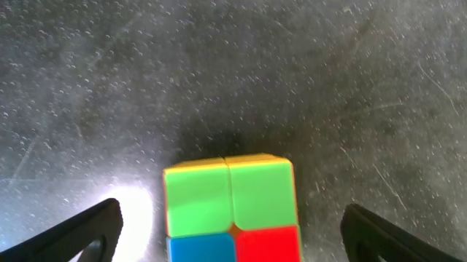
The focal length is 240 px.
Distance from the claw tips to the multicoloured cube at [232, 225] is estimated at 0.4 in.
